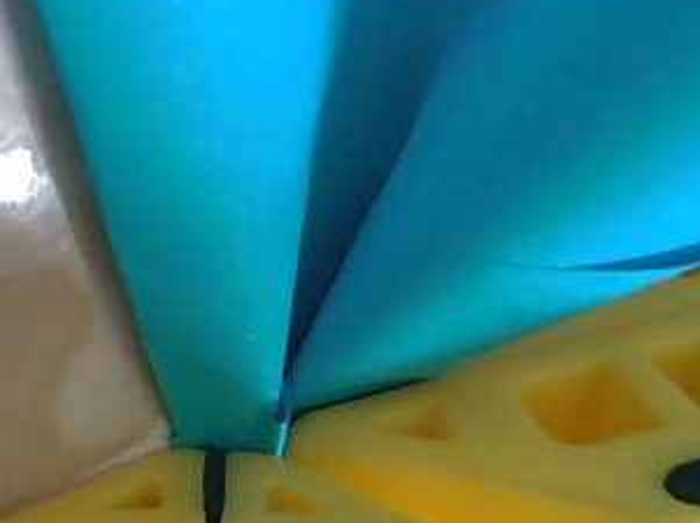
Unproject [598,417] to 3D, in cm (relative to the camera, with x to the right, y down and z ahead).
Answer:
(2.3, 1.4, 9.3)

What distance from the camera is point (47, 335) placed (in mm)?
71

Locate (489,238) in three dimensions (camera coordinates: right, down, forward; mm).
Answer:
(12, -2, 81)

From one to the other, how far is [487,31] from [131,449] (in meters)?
0.049

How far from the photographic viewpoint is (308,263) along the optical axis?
3.35 inches

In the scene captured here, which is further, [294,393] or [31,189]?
[294,393]

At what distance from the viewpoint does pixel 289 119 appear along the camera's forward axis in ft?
0.240

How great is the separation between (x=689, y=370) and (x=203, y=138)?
0.177ft

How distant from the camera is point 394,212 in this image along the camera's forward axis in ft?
0.269

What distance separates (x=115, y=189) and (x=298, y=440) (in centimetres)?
3.4

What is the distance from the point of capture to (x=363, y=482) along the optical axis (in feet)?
0.286

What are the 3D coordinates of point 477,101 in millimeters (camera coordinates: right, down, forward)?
(10, -13, 77)

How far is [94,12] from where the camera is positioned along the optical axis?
0.194ft

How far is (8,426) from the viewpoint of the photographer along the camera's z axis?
7.2 centimetres

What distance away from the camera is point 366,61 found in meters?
0.077

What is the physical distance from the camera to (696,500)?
0.252 ft

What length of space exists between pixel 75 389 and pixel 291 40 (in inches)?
1.34

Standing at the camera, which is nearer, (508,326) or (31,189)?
(31,189)
